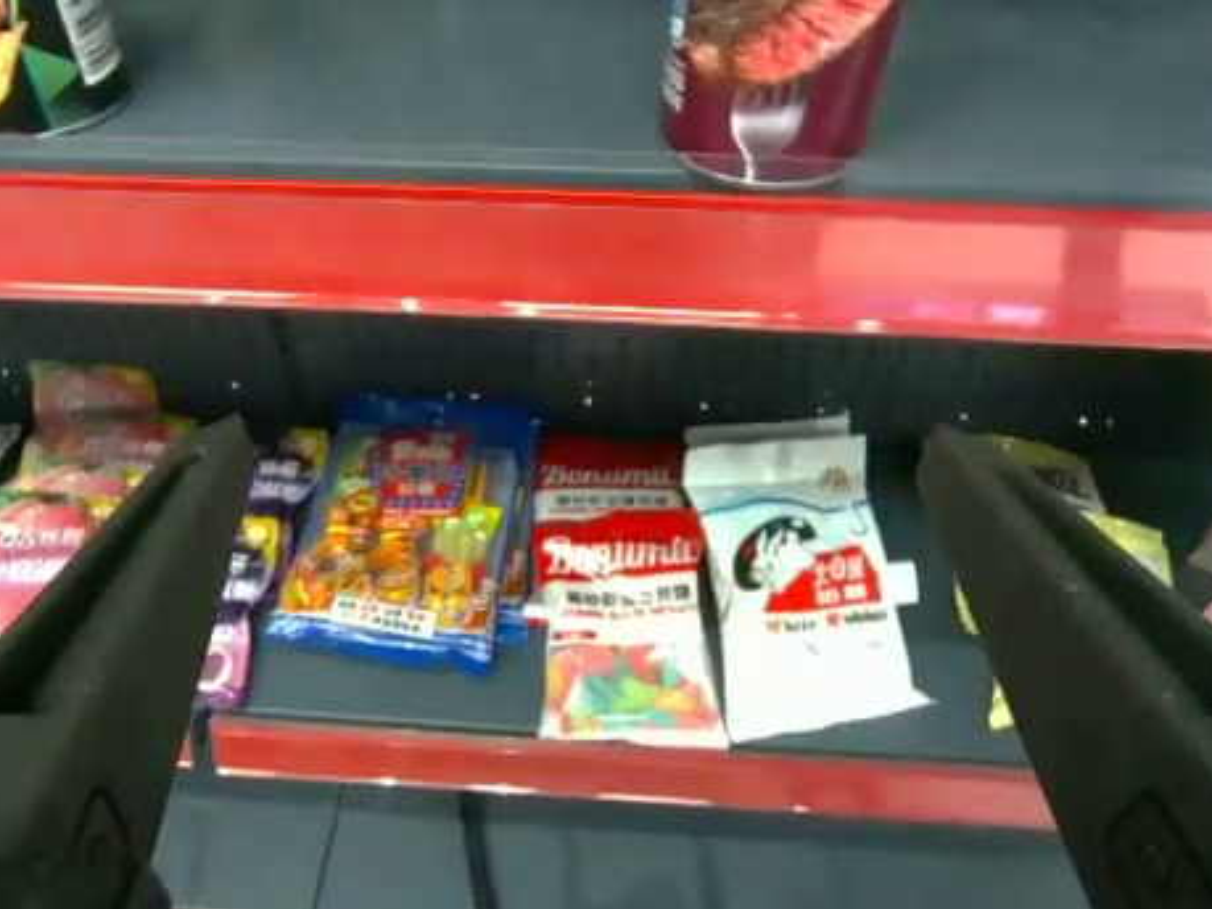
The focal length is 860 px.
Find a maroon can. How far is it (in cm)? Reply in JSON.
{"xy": [777, 62], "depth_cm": 23.4}
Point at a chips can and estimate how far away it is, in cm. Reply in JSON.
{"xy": [14, 62], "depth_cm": 27.4}
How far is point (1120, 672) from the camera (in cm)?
8.5
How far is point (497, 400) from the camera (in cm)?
73.0
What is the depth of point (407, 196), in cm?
26.9
